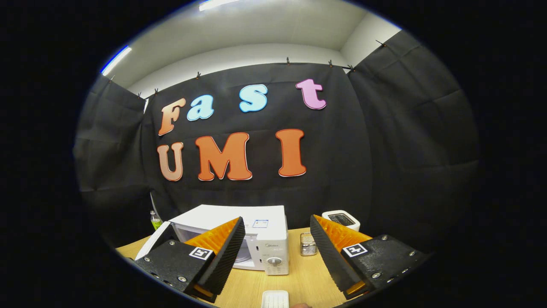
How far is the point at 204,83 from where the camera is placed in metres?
0.78

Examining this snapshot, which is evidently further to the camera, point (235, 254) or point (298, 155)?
point (298, 155)

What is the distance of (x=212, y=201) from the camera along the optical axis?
729 mm

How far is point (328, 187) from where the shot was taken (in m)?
0.73

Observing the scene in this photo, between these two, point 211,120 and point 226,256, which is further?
point 211,120

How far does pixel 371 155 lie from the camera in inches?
29.40

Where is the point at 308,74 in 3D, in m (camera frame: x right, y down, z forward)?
(0.247, -0.687, 0.800)

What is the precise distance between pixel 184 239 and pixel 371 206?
1058 millimetres

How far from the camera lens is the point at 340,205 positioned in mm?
725

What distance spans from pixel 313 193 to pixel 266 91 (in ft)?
2.49

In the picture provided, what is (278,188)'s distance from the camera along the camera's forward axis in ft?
2.41

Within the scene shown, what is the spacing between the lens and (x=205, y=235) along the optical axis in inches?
3.65

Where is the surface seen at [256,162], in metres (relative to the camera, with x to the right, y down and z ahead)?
(-0.103, 0.034, 0.744)

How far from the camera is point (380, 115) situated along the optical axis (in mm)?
644

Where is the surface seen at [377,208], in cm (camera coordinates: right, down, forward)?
(66.8, 37.6, 64.5)

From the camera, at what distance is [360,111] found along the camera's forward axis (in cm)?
77.5

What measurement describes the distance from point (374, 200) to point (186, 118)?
141.4 centimetres

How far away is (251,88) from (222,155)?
525mm

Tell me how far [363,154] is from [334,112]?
360 mm

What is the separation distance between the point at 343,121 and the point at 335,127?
8.2 centimetres
